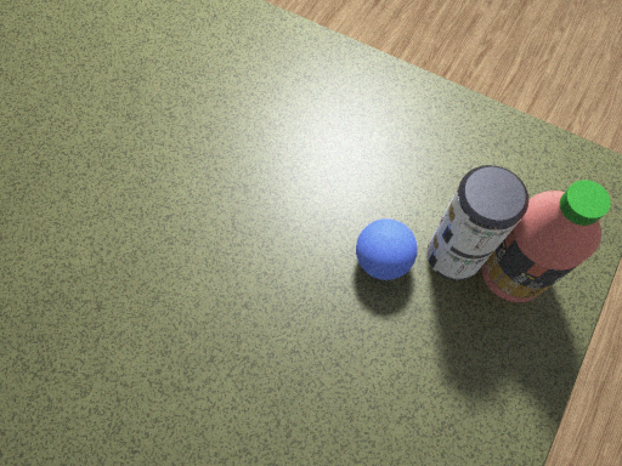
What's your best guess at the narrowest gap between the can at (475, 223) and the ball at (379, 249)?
Around 14 millimeters

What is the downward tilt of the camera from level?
Around 67 degrees

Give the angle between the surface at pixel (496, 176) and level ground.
Around 0 degrees

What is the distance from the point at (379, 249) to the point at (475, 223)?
Around 97 millimeters

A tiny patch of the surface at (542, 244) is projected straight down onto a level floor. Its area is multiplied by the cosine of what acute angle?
Around 60 degrees

